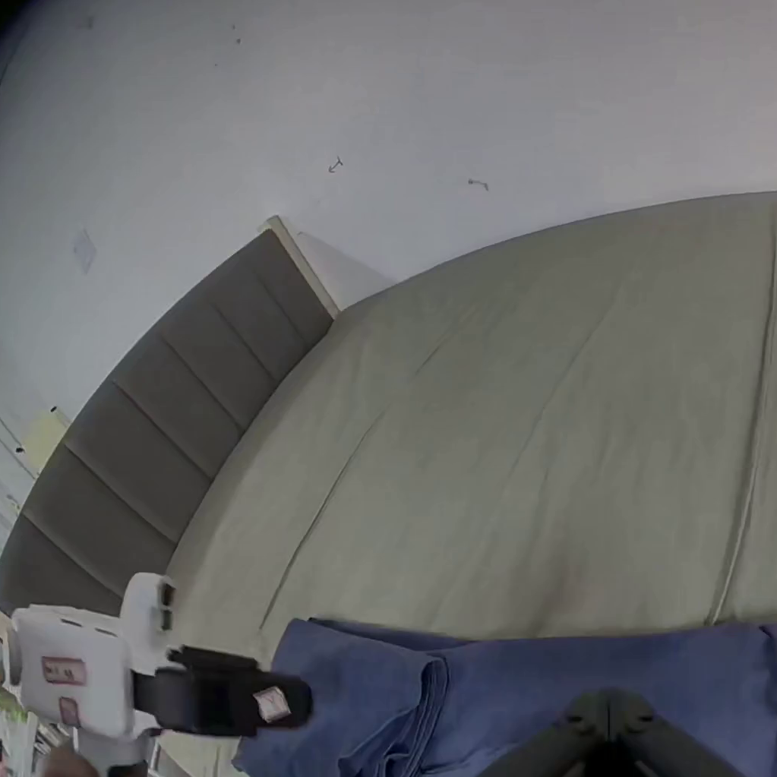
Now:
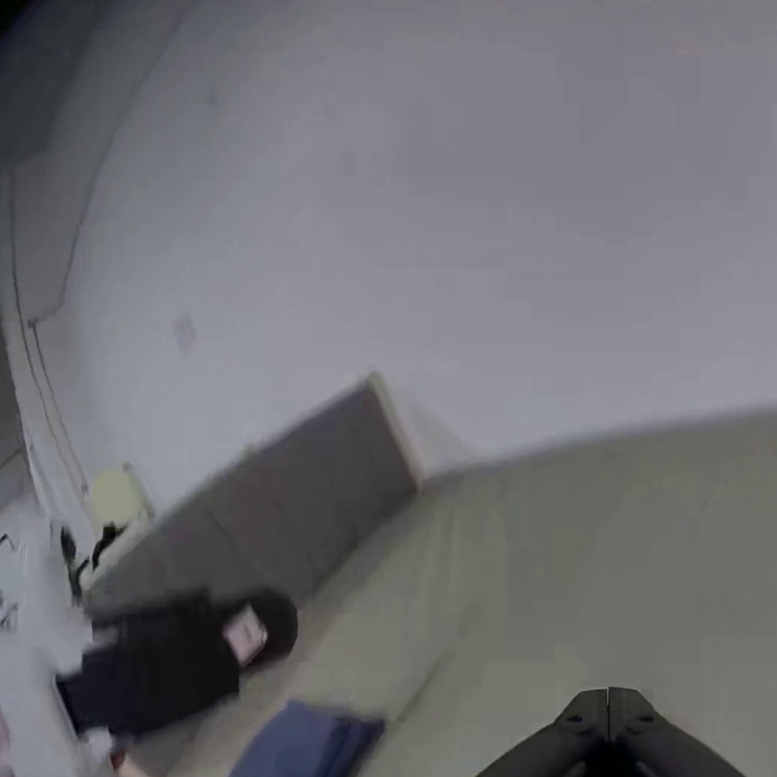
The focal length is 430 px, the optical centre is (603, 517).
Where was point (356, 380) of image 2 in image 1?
[257, 233]
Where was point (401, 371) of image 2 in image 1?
[302, 216]
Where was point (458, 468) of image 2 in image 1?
[372, 293]
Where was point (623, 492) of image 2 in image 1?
[537, 280]
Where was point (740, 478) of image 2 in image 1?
[662, 254]
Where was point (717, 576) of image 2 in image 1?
[631, 336]
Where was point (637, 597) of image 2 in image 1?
[545, 365]
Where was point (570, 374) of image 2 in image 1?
[480, 178]
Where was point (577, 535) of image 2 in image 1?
[487, 324]
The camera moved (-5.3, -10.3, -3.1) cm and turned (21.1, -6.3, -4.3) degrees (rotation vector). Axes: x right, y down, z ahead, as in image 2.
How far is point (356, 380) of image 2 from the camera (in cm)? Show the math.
Match in image 1: (257, 233)
Lens distortion: too large to triangulate
Estimated depth ~ 123.7 cm
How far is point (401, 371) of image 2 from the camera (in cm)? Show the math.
Match in image 1: (302, 216)
Lens distortion: too large to triangulate
Estimated depth ~ 118.2 cm
